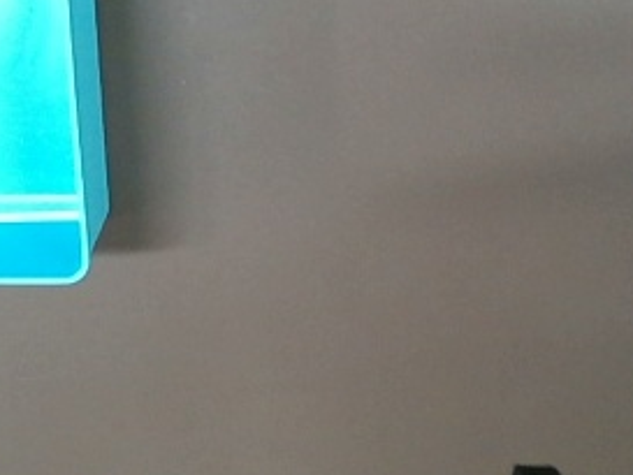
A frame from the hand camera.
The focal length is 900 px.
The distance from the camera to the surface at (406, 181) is 0.617 meters.
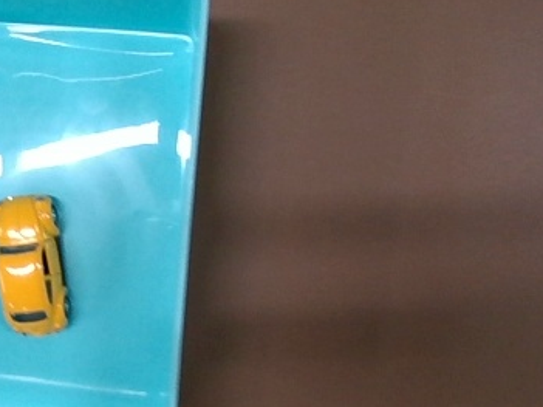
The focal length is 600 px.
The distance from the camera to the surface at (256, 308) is 0.454 meters.
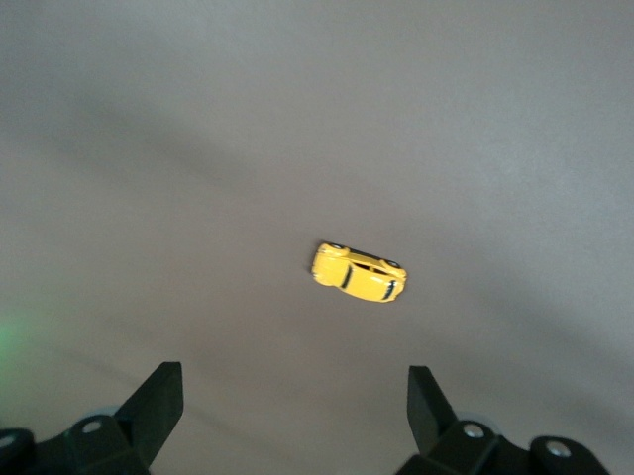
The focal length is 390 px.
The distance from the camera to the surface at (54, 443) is 0.106 meters.
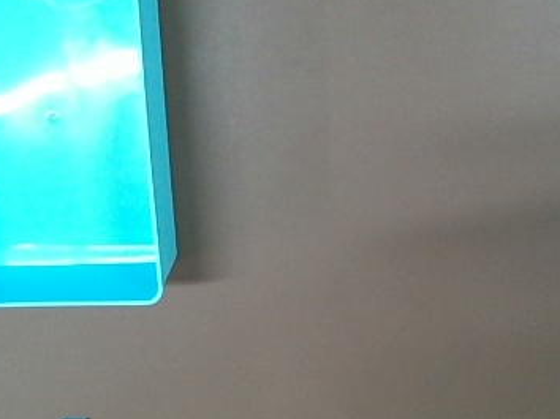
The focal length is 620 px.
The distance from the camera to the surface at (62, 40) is 0.603 meters.
